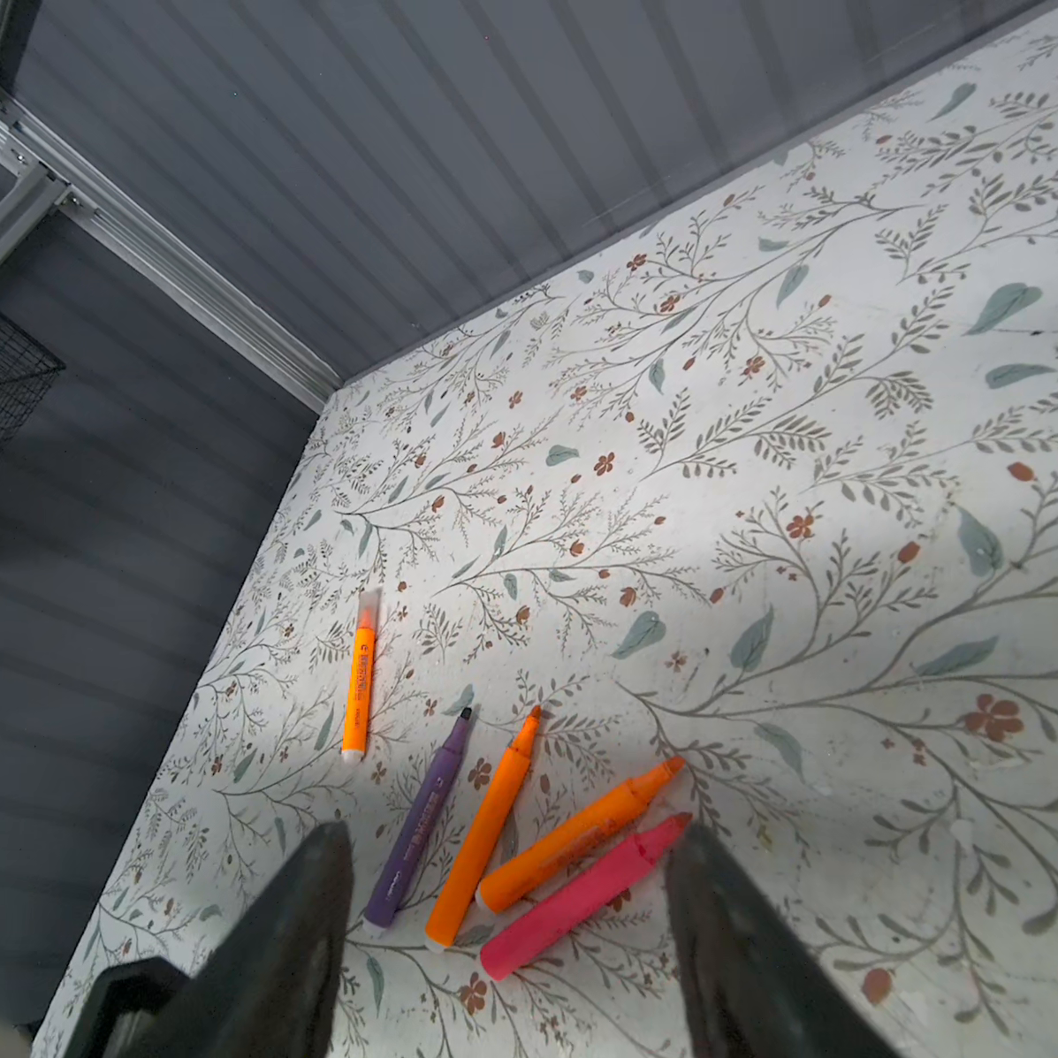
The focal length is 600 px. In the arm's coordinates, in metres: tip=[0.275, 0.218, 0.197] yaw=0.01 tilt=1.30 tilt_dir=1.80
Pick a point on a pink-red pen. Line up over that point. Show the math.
Pink-red pen: at (581, 895)
Going straight down, the gripper lands at: (847, 989)
Offset right in the picture ≈ -0.096 m
Offset up in the picture ≈ 0.038 m
Picture right, in the arm's axes = (cos(yaw), sin(yaw)) = (cos(0.01), sin(0.01)) = (1.000, 0.010)
Picture up, in the arm's axes = (-sin(yaw), cos(yaw)) = (-0.010, 1.000)
Move = offset right × picture right + offset up × picture up = -0.096 × (1.000, 0.010) + 0.038 × (-0.010, 1.000) = (-0.096, 0.037) m
Target = tip + move = (0.275, 0.218) + (-0.096, 0.037) = (0.179, 0.255) m
Distance to move = √((-0.096)² + 0.037²) = 0.103 m
Lined up already (within 0.02 m)? 0.103 ≥ 0.02, so no
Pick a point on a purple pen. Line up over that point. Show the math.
Purple pen: at (420, 818)
Going straight down, the gripper lands at: (847, 989)
Offset right in the picture ≈ -0.201 m
Offset up in the picture ≈ 0.090 m
Picture right, in the arm's axes = (cos(yaw), sin(yaw)) = (cos(0.01), sin(0.01)) = (1.000, 0.010)
Picture up, in the arm's axes = (-sin(yaw), cos(yaw)) = (-0.010, 1.000)
Move = offset right × picture right + offset up × picture up = -0.201 × (1.000, 0.010) + 0.090 × (-0.010, 1.000) = (-0.202, 0.088) m
Target = tip + move = (0.275, 0.218) + (-0.202, 0.088) = (0.073, 0.306) m
Distance to move = √((-0.202)² + 0.088²) = 0.220 m
Lined up already (within 0.02 m)? 0.220 ≥ 0.02, so no
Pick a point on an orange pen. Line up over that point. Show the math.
Orange pen: at (362, 679)
Going straight down, the gripper lands at: (847, 989)
Offset right in the picture ≈ -0.274 m
Offset up in the picture ≈ 0.198 m
Picture right, in the arm's axes = (cos(yaw), sin(yaw)) = (cos(0.01), sin(0.01)) = (1.000, 0.010)
Picture up, in the arm's axes = (-sin(yaw), cos(yaw)) = (-0.010, 1.000)
Move = offset right × picture right + offset up × picture up = -0.274 × (1.000, 0.010) + 0.198 × (-0.010, 1.000) = (-0.276, 0.195) m
Target = tip + move = (0.275, 0.218) + (-0.276, 0.195) = (-0.001, 0.413) m
Distance to move = √((-0.276)² + 0.195²) = 0.338 m
Lined up already (within 0.02 m)? 0.338 ≥ 0.02, so no
